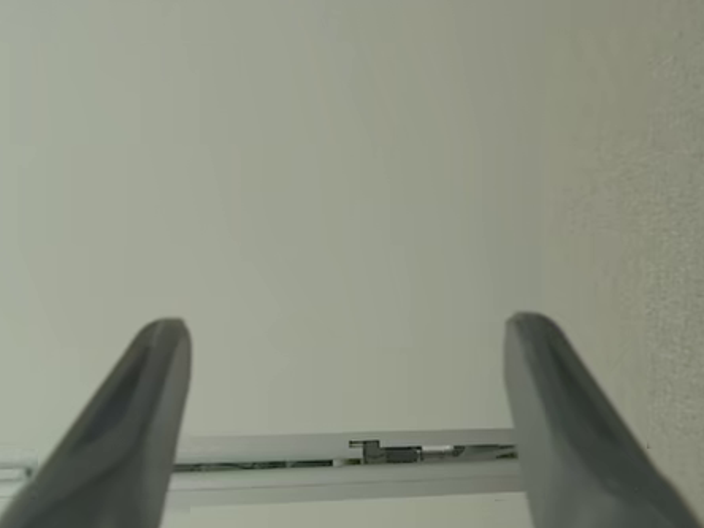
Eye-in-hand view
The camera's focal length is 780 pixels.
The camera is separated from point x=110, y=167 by 0.843m.
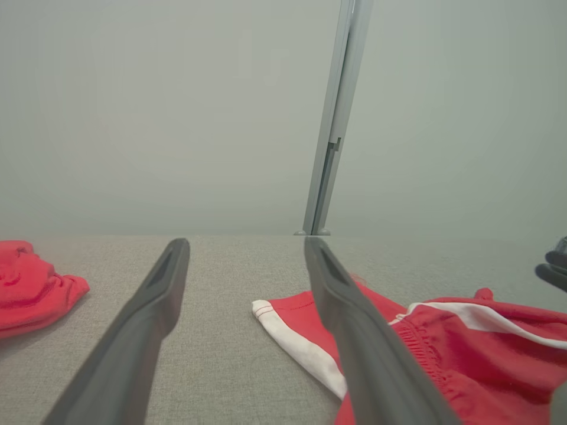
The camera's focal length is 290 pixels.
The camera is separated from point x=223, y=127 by 0.648m.
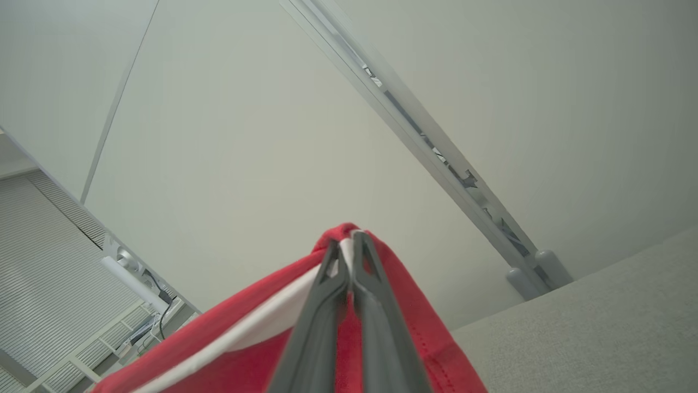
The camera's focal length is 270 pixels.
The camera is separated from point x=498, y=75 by 0.480m.
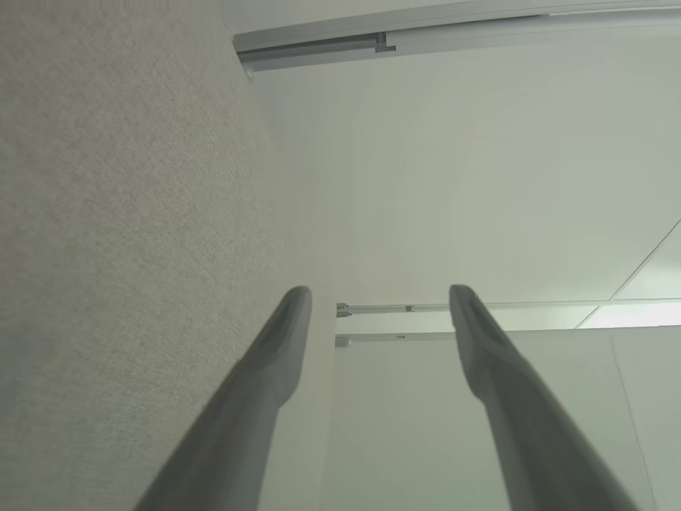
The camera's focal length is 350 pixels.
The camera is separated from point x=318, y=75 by 0.631m.
